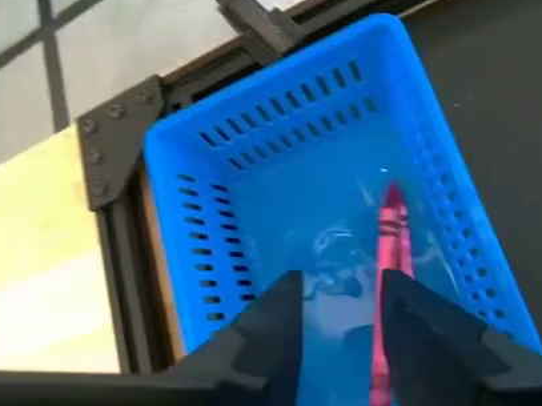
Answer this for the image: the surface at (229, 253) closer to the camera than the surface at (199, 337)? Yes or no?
No.
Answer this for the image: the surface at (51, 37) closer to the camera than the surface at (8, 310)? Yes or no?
No.
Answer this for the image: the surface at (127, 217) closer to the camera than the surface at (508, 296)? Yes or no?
No.
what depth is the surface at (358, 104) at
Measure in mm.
Depth: 195 millimeters.
